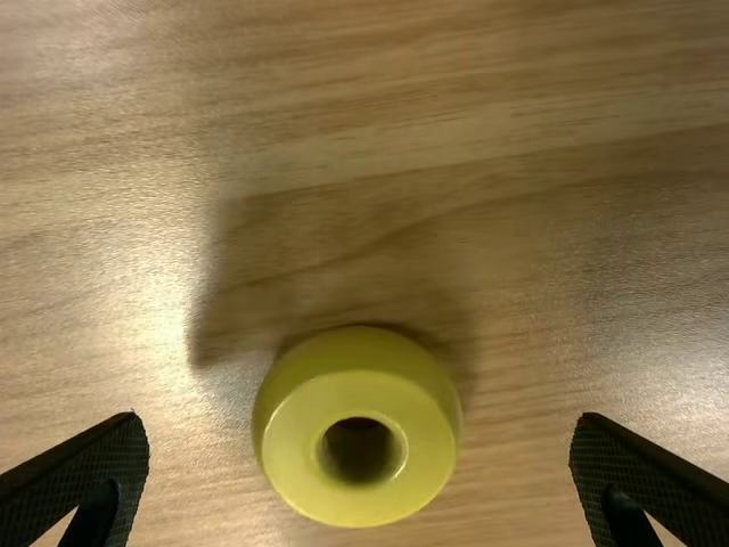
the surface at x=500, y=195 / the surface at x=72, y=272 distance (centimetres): 9.8
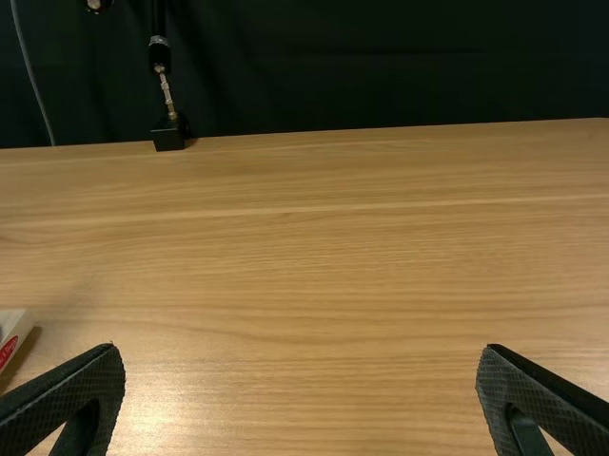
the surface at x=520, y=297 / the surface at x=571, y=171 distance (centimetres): 25.3
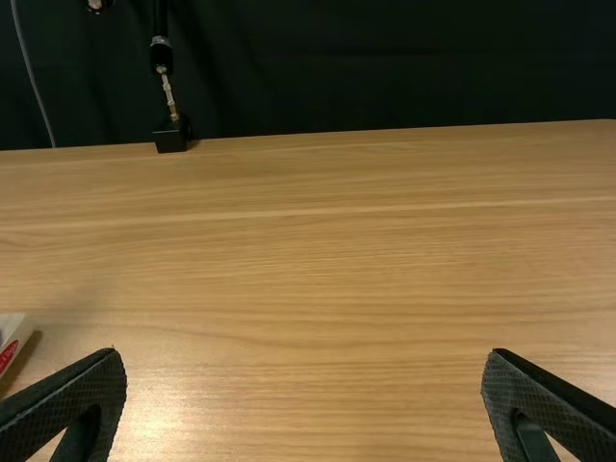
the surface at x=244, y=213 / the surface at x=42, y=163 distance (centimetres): 38.9
